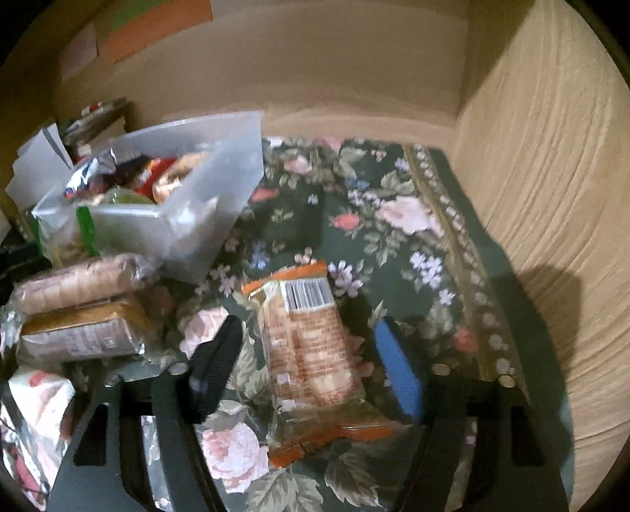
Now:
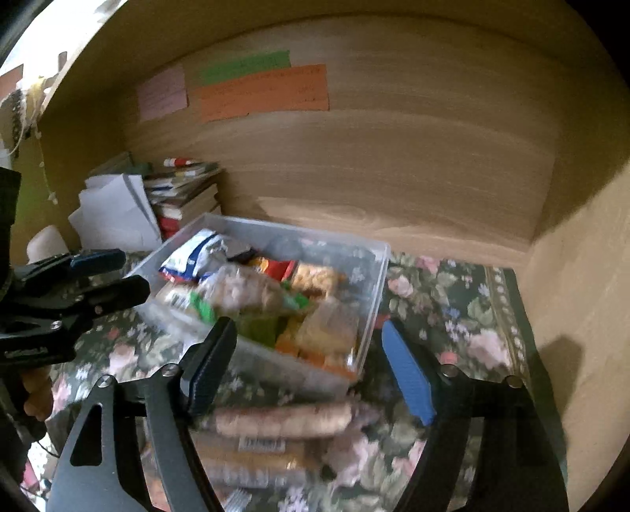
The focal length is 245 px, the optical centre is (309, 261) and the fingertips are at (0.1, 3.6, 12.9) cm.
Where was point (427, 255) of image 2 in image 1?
[329, 135]
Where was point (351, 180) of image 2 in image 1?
[241, 76]
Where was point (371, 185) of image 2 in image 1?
[260, 76]
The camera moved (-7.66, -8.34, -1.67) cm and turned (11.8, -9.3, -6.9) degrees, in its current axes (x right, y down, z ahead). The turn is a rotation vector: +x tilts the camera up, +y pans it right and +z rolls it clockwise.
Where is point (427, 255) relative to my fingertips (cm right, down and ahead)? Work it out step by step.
Match in image 1: (329, 135)
Lens distortion: too large to triangulate
Estimated depth ≈ 32.5 cm
Right of the camera ≈ 17.1 cm
Down from the camera ≈ -0.9 cm
Offset = (right, down, depth) - fingertips = (17.1, -0.9, 32.5) - (0.1, 3.6, 12.9) = (17.0, -4.5, 19.6) cm
Is that point where the fingertips would close? no
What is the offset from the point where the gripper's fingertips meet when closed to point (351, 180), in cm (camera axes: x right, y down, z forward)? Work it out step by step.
Match in image 1: (241, 76)
Lens distortion: too large to triangulate
Estimated depth ≈ 31.0 cm
Right of the camera ≈ 5.7 cm
Down from the camera ≈ -10.8 cm
Offset = (right, down, depth) - fingertips = (5.7, -10.8, 31.0) - (0.1, 3.6, 12.9) = (5.6, -14.4, 18.1) cm
Is that point where the fingertips would close? no
